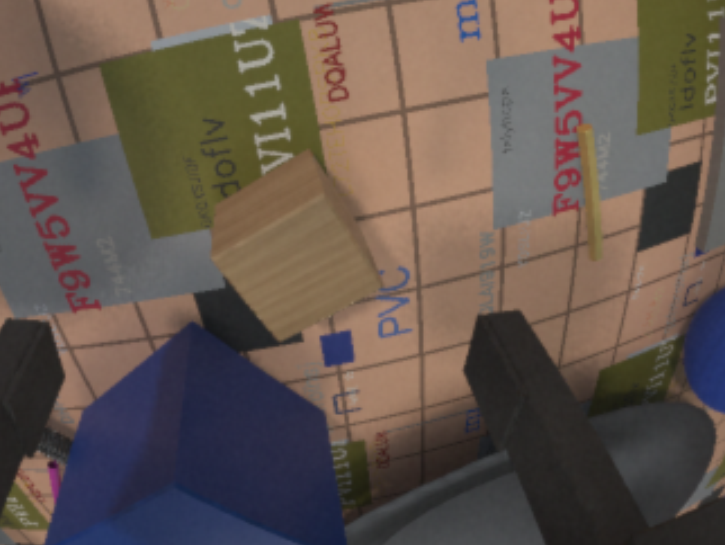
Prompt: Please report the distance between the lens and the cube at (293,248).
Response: That's 120 millimeters.

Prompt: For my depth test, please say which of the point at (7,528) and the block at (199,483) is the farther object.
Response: The point at (7,528) is the more distant one.

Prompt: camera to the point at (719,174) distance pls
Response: Roughly 171 millimeters from the viewpoint.

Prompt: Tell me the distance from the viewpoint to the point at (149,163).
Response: Its depth is about 131 millimeters.

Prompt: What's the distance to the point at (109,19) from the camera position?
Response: 108 millimeters.

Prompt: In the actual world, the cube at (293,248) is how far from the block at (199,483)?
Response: Estimated: 60 millimeters.

